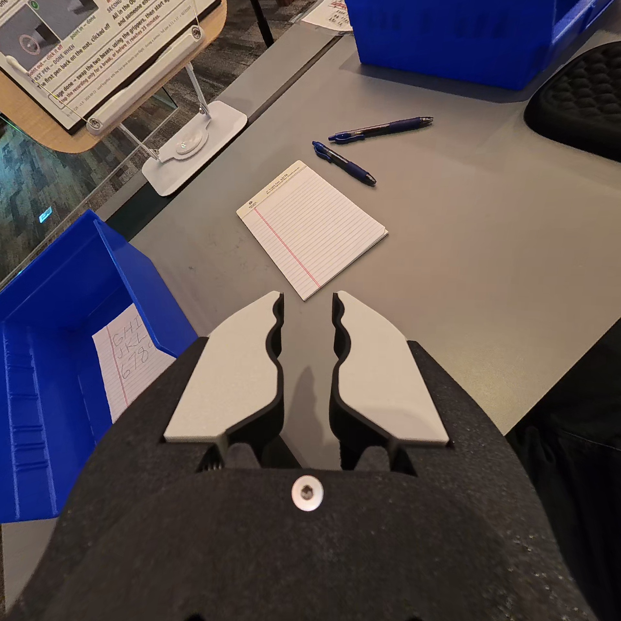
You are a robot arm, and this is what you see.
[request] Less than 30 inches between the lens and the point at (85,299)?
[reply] yep
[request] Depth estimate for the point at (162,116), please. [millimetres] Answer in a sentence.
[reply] The point at (162,116) appears at a camera distance of 2368 millimetres.
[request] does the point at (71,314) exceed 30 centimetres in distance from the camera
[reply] yep
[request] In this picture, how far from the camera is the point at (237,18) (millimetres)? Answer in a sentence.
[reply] The point at (237,18) appears at a camera distance of 2606 millimetres.
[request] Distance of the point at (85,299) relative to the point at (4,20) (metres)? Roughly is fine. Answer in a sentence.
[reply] From the point at (4,20) to the point at (85,299) it is 0.34 metres.
